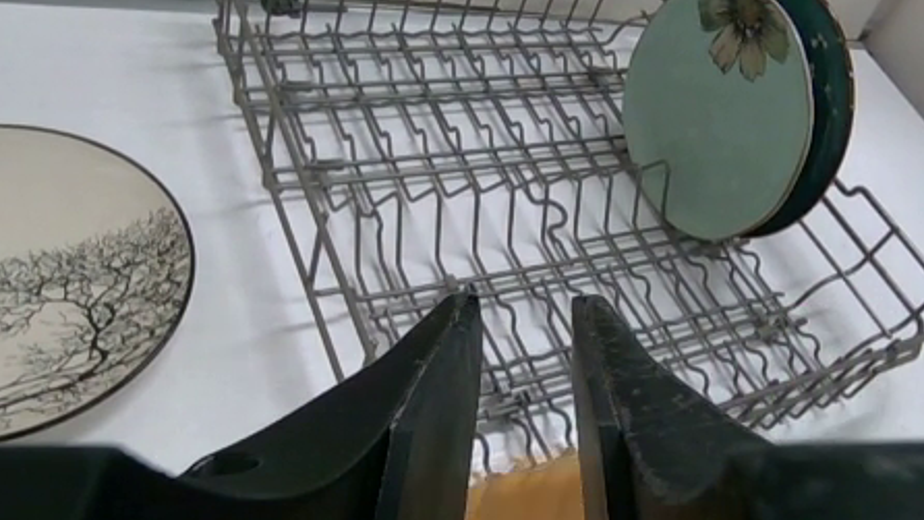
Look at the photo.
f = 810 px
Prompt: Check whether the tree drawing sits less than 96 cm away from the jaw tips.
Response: Yes

